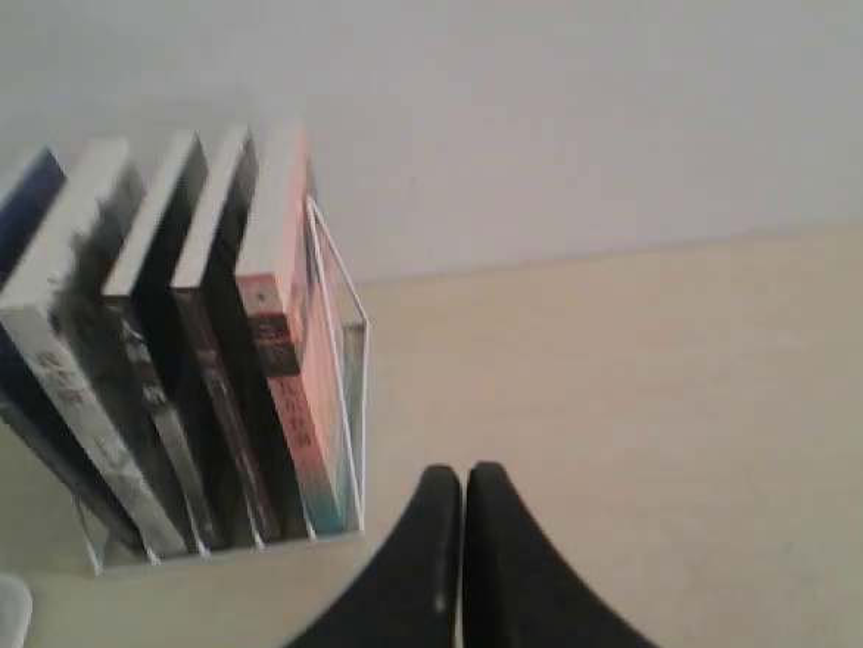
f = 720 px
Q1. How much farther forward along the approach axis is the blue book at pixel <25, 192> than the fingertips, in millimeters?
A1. 288 mm more.

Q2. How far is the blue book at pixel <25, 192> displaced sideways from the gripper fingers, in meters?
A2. Something like 0.230 m left.

